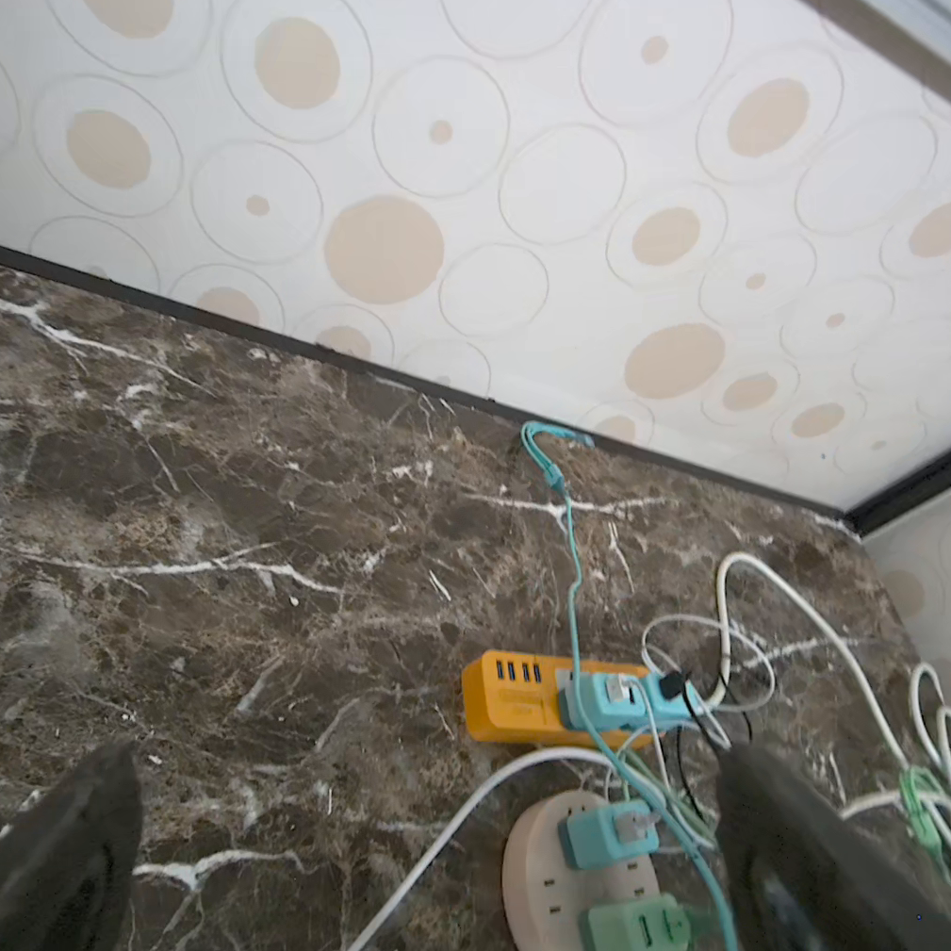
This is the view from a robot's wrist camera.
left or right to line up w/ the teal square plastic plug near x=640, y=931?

Right.

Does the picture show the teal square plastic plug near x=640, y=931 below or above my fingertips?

In the picture, the teal square plastic plug near x=640, y=931 is below the fingertips.

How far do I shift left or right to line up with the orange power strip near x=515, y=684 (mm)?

For the orange power strip near x=515, y=684: 65 mm right.

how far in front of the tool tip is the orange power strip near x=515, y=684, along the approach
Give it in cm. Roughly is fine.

About 26 cm, forward only.

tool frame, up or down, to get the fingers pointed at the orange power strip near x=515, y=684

In the tool frame, the vertical direction toward the orange power strip near x=515, y=684 is down.

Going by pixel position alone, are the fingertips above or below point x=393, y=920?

The fingertips appear above point x=393, y=920 in the photo.

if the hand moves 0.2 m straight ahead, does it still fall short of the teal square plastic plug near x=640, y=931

no

